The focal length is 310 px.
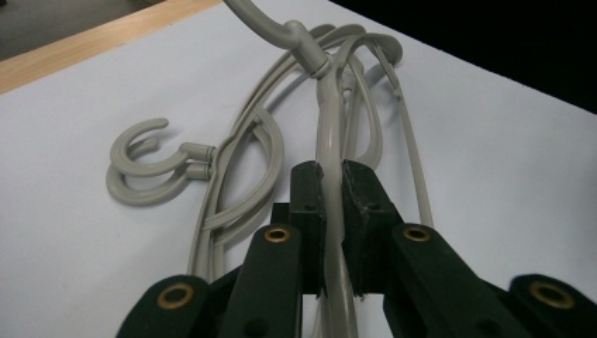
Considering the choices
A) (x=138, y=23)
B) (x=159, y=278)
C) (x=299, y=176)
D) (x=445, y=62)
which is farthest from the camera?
(x=138, y=23)

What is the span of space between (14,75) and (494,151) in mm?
503

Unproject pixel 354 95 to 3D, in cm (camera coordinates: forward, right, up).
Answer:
(29.9, 5.4, 7.3)

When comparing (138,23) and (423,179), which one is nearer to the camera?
(423,179)

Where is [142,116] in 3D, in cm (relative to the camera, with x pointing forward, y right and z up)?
(28.2, -14.5, 4.9)

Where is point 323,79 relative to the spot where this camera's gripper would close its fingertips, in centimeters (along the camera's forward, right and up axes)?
(3.0, 0.2, 4.9)

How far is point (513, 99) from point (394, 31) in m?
0.163

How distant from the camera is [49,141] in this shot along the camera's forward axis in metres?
0.259

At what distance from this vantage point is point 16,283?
0.629ft

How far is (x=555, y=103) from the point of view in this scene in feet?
1.049

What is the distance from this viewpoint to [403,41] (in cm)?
37.9

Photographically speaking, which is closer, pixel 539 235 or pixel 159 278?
pixel 159 278

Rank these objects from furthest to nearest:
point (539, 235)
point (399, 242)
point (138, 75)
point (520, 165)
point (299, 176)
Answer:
1. point (138, 75)
2. point (520, 165)
3. point (539, 235)
4. point (299, 176)
5. point (399, 242)

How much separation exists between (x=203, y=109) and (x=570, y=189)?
0.330m

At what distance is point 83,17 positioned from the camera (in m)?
1.475

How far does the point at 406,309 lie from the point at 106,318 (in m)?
0.189

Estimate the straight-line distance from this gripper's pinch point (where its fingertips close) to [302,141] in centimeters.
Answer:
16.3

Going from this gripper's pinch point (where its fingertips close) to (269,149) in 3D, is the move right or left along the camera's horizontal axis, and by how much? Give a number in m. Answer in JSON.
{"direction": "left", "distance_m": 0.034}

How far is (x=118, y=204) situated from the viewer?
0.227 meters

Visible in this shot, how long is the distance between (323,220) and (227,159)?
174mm

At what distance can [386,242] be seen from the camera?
0.253 ft

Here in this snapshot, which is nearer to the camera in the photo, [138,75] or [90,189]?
[90,189]

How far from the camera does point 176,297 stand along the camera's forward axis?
2.28 inches

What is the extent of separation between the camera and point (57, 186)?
0.767 ft

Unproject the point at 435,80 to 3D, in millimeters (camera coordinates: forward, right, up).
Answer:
(334, 150, 97)

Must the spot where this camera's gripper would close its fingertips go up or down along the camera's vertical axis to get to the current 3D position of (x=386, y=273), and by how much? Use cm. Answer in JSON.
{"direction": "down", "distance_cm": 2.0}

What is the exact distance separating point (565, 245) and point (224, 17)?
0.422m
